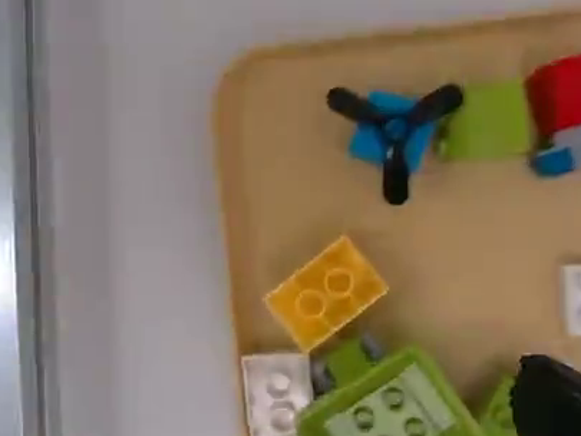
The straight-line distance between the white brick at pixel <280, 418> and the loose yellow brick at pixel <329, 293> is 6.6 centimetres.
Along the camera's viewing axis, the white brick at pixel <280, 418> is 27.7 centimetres out.
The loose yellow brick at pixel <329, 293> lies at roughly 27.1 centimetres from the camera.
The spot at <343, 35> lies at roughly 29.2 centimetres from the camera.
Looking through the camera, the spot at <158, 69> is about 29.6 centimetres away.
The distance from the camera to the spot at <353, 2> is 29.3 centimetres.
